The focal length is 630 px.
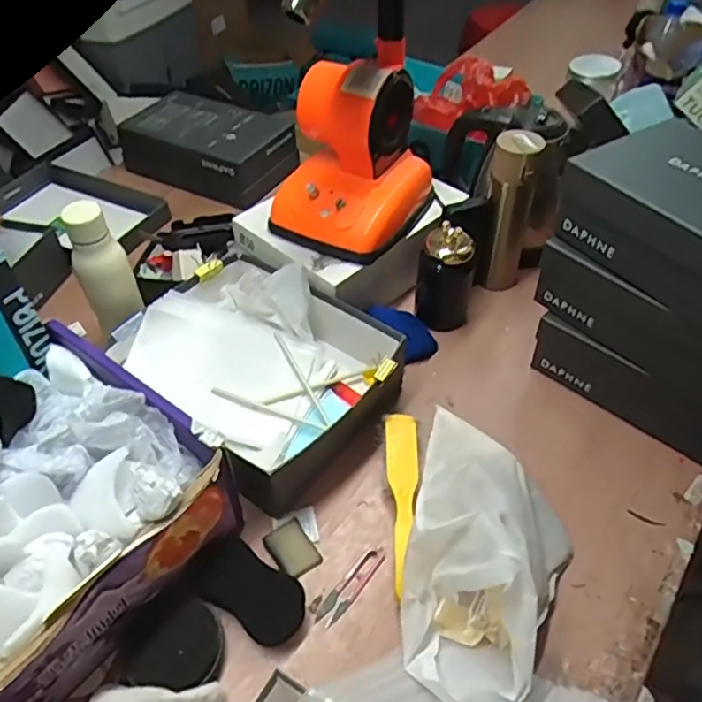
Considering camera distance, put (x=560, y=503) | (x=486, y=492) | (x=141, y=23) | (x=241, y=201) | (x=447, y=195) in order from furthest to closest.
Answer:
(x=141, y=23)
(x=241, y=201)
(x=447, y=195)
(x=560, y=503)
(x=486, y=492)

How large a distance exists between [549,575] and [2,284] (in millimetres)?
644

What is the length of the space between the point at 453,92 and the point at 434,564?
0.88 meters

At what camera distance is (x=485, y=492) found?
0.63 metres

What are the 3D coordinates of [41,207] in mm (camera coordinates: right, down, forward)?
(-542, -252, 1100)

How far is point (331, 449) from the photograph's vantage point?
0.79 meters

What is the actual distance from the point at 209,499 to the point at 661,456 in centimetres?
53.8

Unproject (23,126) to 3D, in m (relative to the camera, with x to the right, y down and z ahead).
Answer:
(-1.122, -0.768, 2.149)

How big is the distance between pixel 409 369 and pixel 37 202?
29.19 inches

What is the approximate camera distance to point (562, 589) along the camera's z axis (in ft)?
2.14

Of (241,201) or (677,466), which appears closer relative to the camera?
(677,466)

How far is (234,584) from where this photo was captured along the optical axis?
25.75 inches

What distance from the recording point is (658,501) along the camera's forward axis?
28.45 inches

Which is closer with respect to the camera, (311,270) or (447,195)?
(311,270)

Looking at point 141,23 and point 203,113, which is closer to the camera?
point 203,113

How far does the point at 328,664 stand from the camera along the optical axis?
0.62 meters

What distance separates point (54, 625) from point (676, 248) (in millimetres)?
659

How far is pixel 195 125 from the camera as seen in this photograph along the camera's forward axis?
3.770 feet

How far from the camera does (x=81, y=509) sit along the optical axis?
0.58 m

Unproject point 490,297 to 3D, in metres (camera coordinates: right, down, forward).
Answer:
(0.211, -0.081, 0.949)

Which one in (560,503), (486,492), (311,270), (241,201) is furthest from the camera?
(241,201)

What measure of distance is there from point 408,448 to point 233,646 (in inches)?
11.09

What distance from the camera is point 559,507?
721mm
